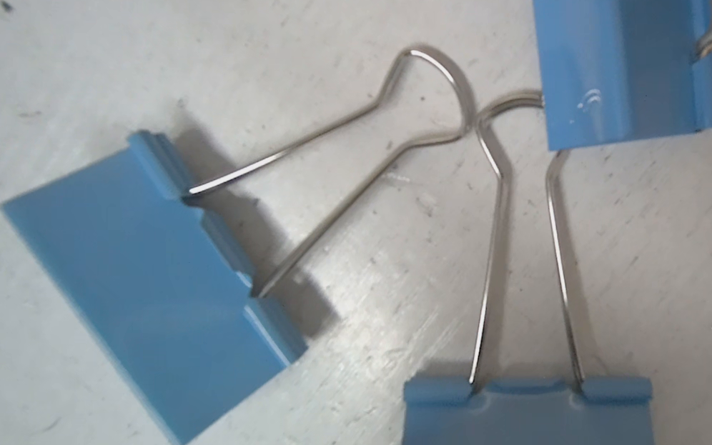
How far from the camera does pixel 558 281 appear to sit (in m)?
0.09

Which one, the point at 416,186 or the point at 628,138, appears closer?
the point at 628,138

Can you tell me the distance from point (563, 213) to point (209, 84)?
0.249 ft

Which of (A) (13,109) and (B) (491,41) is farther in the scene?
(A) (13,109)

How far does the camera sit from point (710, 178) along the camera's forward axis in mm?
83

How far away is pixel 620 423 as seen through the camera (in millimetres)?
81

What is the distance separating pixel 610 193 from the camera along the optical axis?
0.290 ft

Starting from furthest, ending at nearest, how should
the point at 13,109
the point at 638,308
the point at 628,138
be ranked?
the point at 13,109 > the point at 638,308 > the point at 628,138

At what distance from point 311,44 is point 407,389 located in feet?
0.22

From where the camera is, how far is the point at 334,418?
0.11 meters

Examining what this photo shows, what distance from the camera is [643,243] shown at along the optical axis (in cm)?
8.8

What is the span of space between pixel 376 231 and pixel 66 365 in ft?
0.23

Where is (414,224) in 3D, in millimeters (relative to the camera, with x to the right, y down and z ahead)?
(13, 0, 99)

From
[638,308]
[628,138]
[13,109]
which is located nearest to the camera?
[628,138]

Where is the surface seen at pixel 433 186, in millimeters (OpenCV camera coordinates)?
(16, -7, 97)

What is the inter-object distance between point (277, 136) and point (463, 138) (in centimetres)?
3.8

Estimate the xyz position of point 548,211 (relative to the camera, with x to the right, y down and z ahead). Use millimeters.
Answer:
(39, -2, 92)

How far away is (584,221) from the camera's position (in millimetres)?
91

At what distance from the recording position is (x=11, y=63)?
4.57 inches

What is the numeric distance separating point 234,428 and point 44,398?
0.04 m

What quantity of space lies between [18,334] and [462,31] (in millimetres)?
110

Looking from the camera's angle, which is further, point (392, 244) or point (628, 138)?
point (392, 244)

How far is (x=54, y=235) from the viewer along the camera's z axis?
0.10 metres
